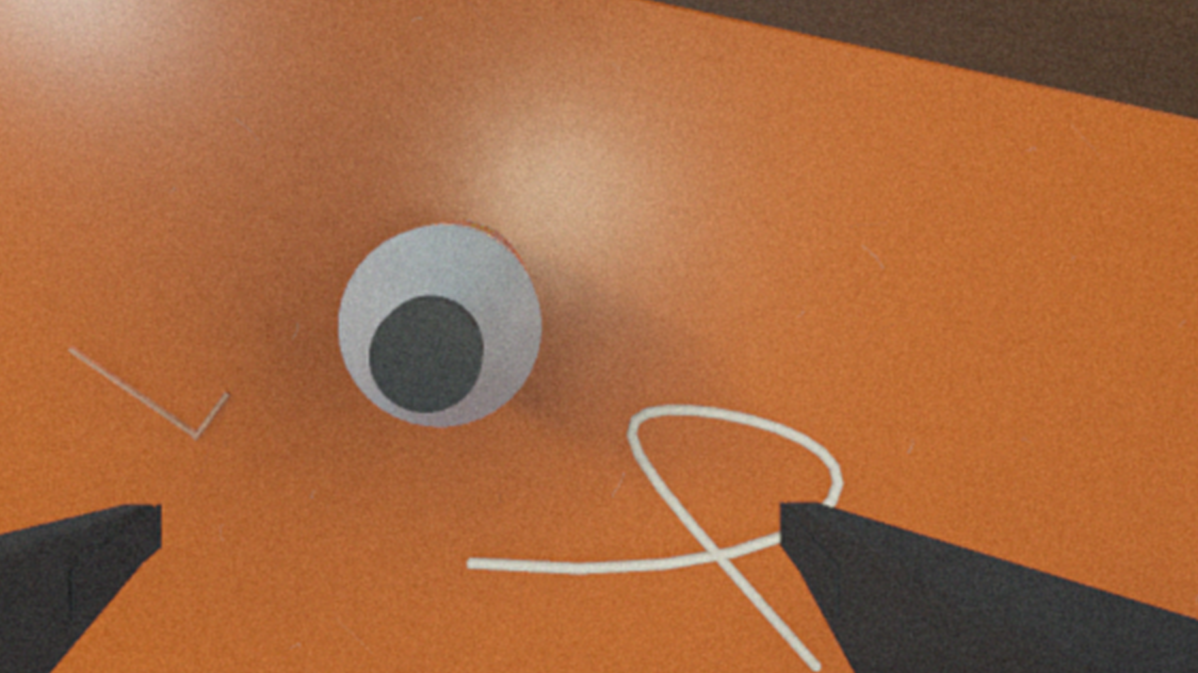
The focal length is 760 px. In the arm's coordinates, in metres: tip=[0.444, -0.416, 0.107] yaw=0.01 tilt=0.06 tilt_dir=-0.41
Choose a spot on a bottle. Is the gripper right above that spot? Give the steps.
Bottle: at (435, 331)
Where the gripper would land: (482, 390)
Offset right in the picture ≈ -0.011 m
Offset up in the picture ≈ 0.023 m
Picture right, in the arm's axes = (cos(yaw), sin(yaw)) = (cos(0.01), sin(0.01)) = (1.000, 0.010)
Picture up, in the arm's axes = (-sin(yaw), cos(yaw)) = (-0.010, 1.000)
Move = offset right × picture right + offset up × picture up = -0.011 × (1.000, 0.010) + 0.023 × (-0.010, 1.000) = (-0.011, 0.023) m
Target = tip + move = (0.444, -0.416) + (-0.011, 0.023) = (0.433, -0.393) m
Distance to move = √((-0.011)² + 0.023²) = 0.025 m
Lined up (within 0.02 m)? 0.025 ≥ 0.02, so no
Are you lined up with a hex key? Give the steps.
Hex key: at (150, 403)
Where the gripper would land: (482, 390)
Offset right in the picture ≈ -0.158 m
Offset up in the picture ≈ -0.035 m
Picture right, in the arm's axes = (cos(yaw), sin(yaw)) = (cos(0.01), sin(0.01)) = (1.000, 0.010)
Picture up, in the arm's axes = (-sin(yaw), cos(yaw)) = (-0.010, 1.000)
Move = offset right × picture right + offset up × picture up = -0.158 × (1.000, 0.010) + (-0.035) × (-0.010, 1.000) = (-0.158, -0.037) m
Target = tip + move = (0.444, -0.416) + (-0.158, -0.037) = (0.286, -0.453) m
Distance to move = √((-0.158)² + (-0.037)²) = 0.162 m
Lined up (within 0.02 m)? 0.162 ≥ 0.02, so no
